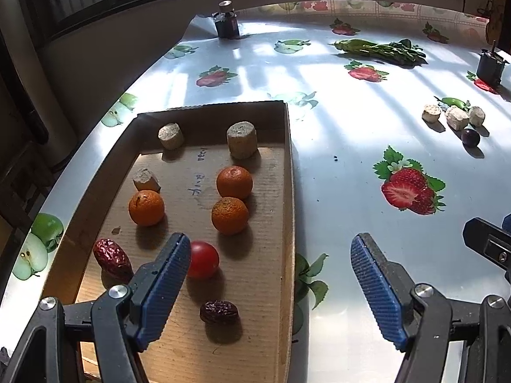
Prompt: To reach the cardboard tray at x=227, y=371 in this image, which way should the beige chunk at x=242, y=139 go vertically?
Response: down

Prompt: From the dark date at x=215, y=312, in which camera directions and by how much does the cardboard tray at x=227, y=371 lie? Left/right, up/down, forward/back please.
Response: right 8 mm, down 41 mm and back 18 mm

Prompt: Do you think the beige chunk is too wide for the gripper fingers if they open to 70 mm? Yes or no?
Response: no

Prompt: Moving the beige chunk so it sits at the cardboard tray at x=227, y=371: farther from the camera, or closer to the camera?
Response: closer

